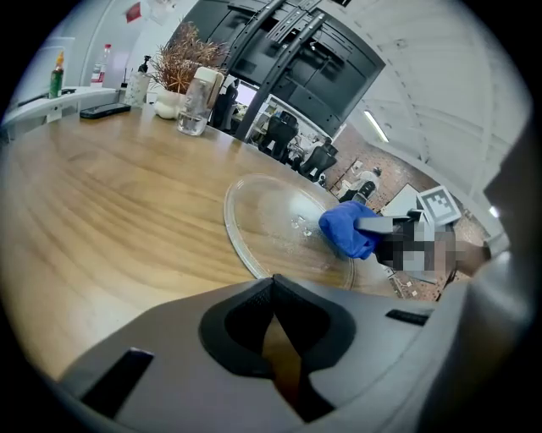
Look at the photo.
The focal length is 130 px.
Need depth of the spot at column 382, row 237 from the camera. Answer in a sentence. It's about 194 millimetres away.
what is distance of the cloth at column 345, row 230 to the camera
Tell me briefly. About 197 millimetres.
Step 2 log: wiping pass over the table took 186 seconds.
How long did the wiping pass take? 186 seconds
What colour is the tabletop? Light wood brown
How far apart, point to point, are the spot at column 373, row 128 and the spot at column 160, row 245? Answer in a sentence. The distance is about 5097 millimetres.
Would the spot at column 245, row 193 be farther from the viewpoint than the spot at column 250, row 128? No
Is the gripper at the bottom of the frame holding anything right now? No, nothing visible in it
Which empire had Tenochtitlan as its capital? The Aztec Empire
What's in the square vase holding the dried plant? The vase is rounded, not square
